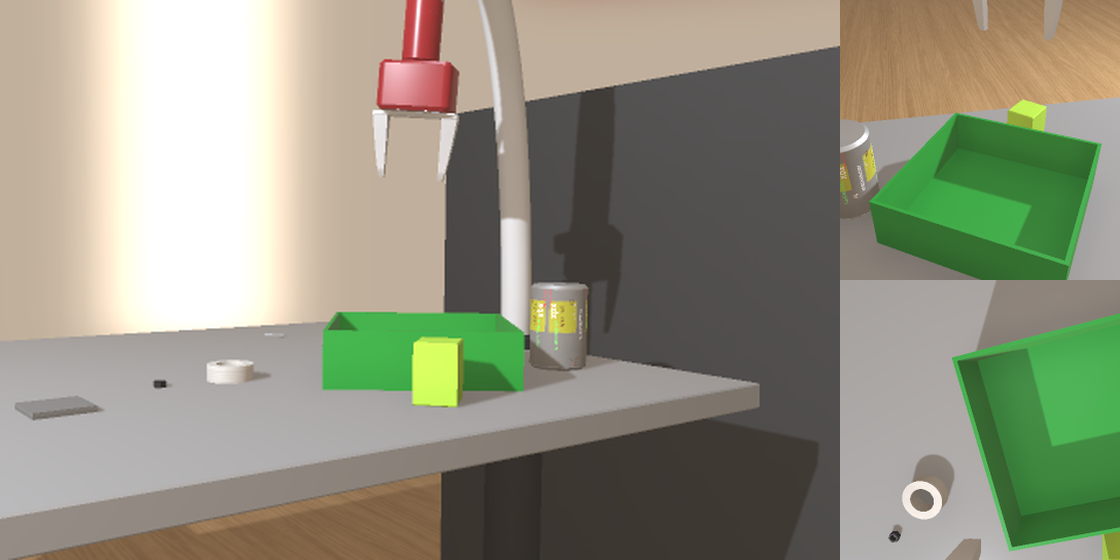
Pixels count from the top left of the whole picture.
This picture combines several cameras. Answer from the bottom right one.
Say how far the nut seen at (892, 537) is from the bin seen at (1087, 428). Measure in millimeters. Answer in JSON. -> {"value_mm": 317}
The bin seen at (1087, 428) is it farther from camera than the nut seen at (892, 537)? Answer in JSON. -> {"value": false}
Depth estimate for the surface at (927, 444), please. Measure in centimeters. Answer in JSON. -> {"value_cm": 39.4}
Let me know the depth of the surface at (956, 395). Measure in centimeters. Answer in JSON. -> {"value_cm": 36.6}
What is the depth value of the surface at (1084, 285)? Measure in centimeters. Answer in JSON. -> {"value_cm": 28.7}
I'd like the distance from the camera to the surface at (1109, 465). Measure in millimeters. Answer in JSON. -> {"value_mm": 318}
